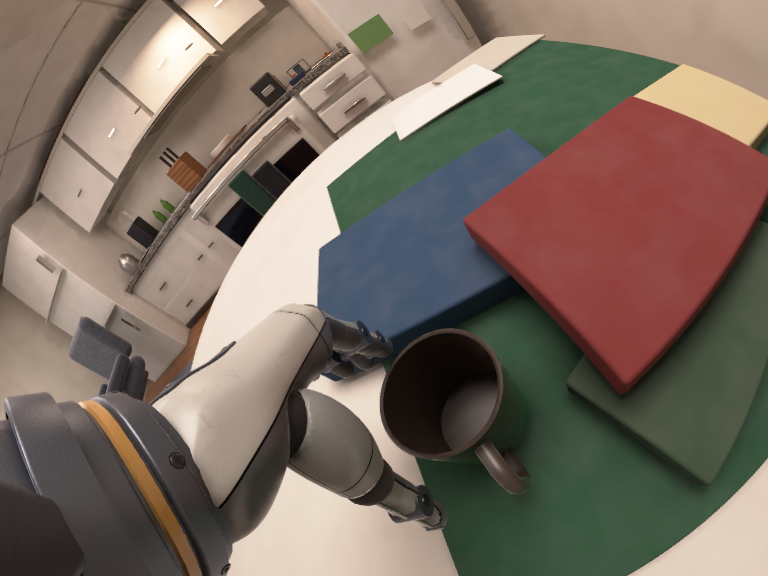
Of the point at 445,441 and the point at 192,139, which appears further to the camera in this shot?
the point at 192,139

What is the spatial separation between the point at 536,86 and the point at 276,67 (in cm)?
290.8

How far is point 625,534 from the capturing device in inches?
4.88

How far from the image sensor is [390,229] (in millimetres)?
402

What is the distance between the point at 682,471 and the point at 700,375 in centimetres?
6.6

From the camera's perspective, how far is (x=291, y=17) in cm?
210.2

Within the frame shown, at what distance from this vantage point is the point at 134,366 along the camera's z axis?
2.194 metres

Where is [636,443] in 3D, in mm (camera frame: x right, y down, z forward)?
(180, 111, 157)

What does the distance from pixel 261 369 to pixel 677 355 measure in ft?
0.809

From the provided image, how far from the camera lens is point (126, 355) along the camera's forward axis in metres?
2.221

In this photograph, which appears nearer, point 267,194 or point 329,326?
point 329,326

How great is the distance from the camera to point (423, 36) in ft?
5.839

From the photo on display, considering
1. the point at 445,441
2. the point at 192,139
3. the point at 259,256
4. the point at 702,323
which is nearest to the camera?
the point at 702,323

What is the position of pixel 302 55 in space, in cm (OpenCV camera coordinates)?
(-77.4, -220.9, 238.7)

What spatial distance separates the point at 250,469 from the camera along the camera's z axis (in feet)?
0.207

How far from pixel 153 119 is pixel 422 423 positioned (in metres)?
2.883

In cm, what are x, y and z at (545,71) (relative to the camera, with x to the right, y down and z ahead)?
(31.5, -42.2, 46.2)

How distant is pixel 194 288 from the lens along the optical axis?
2.932m

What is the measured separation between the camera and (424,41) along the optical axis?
5.930 ft

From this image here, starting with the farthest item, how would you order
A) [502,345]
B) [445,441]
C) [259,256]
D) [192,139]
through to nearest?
1. [192,139]
2. [259,256]
3. [502,345]
4. [445,441]

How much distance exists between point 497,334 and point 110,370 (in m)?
3.528

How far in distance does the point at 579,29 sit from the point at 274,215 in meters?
1.948

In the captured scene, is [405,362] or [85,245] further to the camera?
[85,245]
